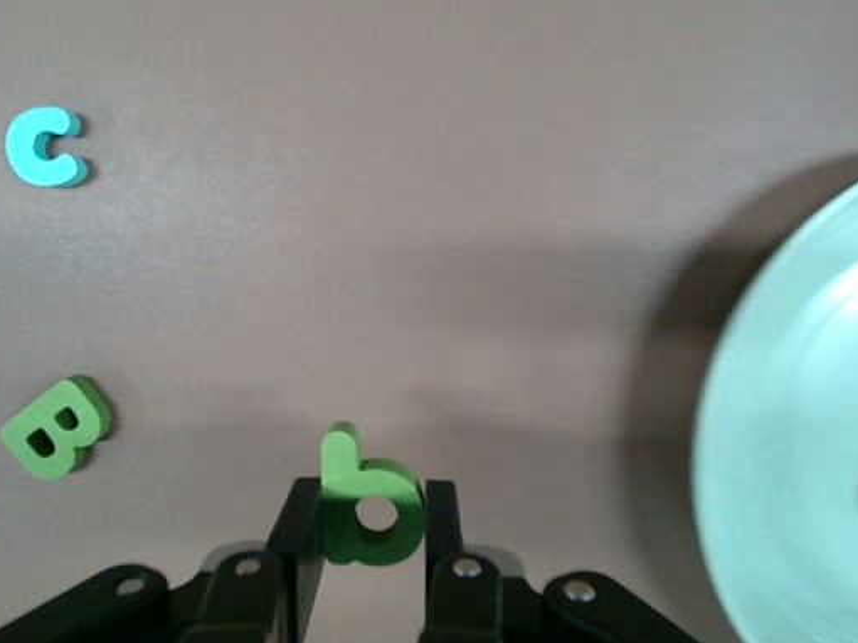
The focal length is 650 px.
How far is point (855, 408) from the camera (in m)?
0.216
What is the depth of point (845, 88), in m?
0.214
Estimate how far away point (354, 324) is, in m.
0.217
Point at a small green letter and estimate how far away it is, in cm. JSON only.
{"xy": [51, 435], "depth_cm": 21.0}
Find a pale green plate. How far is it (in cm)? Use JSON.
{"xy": [830, 366], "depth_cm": 21.4}
